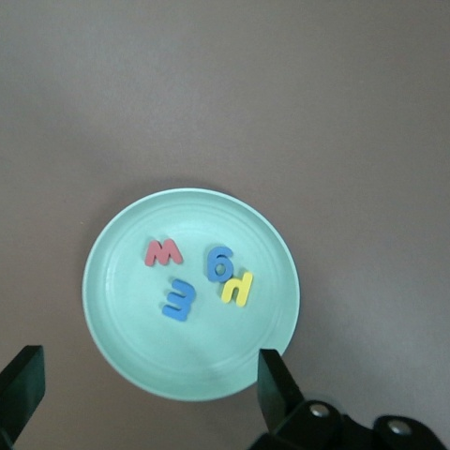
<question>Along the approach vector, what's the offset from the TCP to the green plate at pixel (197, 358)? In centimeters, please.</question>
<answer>18.6 centimeters.</answer>
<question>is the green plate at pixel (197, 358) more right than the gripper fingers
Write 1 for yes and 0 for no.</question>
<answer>1</answer>
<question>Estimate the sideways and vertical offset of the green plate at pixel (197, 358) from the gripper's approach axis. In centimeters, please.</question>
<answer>3.2 centimeters right; 8.2 centimeters down.</answer>
